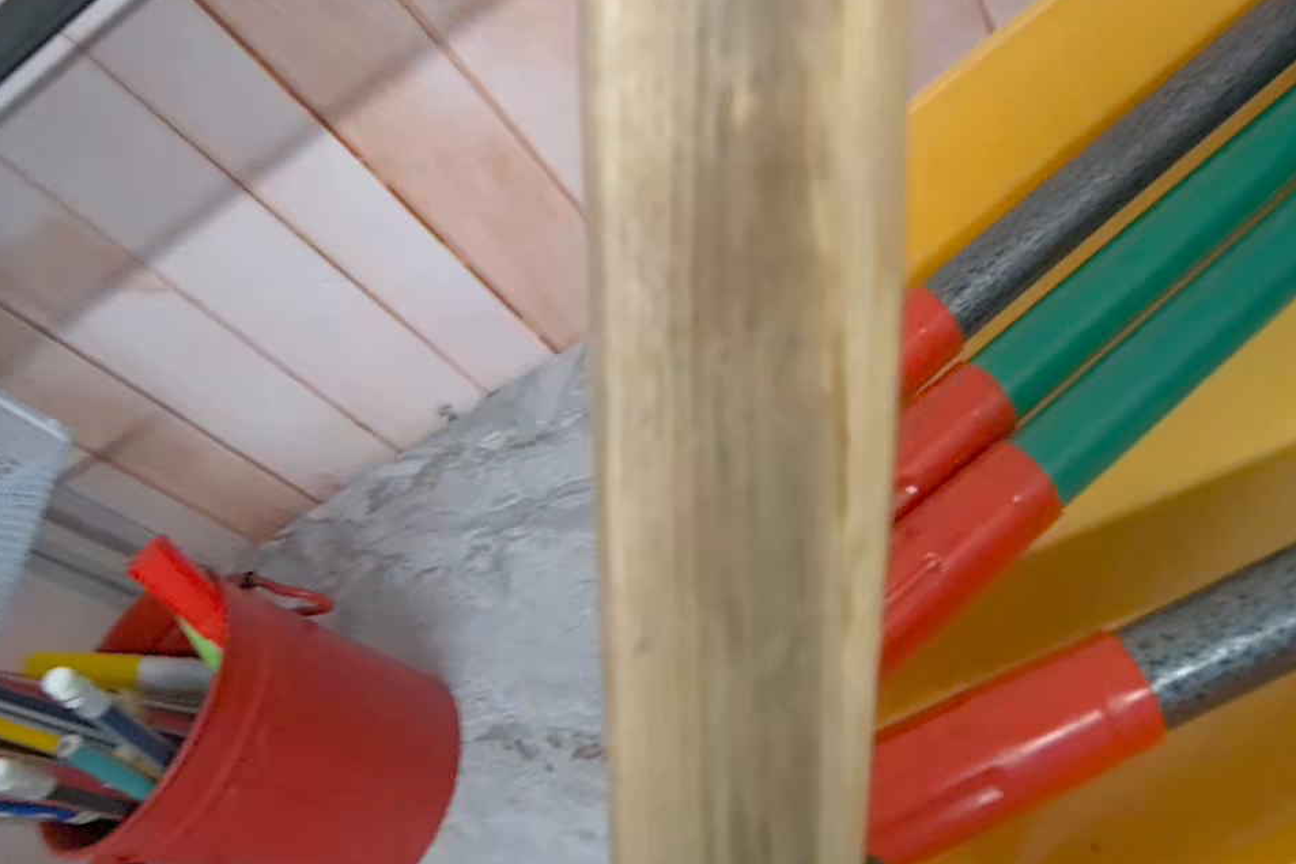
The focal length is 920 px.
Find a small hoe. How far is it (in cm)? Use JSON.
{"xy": [743, 256], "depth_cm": 5.4}
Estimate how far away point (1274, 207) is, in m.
0.26
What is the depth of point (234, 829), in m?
0.31
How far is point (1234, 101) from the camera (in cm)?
28.0
